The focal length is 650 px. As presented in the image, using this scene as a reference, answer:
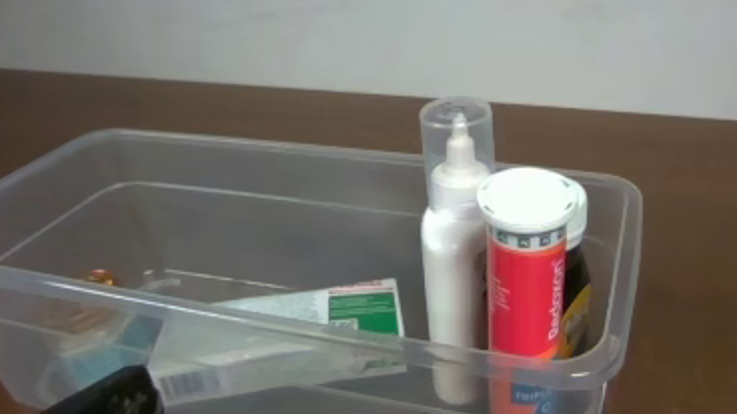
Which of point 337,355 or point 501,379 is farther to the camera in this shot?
point 337,355

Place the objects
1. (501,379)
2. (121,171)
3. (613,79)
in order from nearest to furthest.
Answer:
(501,379)
(121,171)
(613,79)

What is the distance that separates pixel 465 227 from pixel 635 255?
7.1cm

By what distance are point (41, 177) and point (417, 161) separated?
205mm

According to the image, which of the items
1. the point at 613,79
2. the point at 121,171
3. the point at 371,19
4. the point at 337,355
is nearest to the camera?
the point at 337,355

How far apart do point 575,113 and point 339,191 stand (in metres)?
0.32

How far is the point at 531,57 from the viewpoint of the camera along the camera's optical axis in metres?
0.60

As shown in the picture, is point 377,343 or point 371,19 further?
point 371,19

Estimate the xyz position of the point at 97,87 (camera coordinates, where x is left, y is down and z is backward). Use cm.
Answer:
(31.1, -14.2, -80.7)

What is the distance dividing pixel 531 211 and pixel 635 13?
16.39 inches

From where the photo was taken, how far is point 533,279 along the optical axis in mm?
217

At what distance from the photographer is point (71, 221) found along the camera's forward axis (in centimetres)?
39.7

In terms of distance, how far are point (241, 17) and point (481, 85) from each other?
0.27 meters

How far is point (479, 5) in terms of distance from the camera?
1.955 feet

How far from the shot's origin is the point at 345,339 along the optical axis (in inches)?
9.17

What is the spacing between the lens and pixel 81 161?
1.319ft

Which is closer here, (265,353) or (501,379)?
(501,379)

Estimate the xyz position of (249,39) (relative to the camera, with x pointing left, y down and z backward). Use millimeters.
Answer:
(126, -184, -725)

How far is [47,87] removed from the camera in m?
0.83

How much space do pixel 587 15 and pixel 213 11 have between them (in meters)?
0.40

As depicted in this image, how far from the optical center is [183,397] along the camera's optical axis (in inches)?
11.89

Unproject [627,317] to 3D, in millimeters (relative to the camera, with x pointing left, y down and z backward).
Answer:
(-90, 39, -218)

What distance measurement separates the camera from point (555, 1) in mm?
564
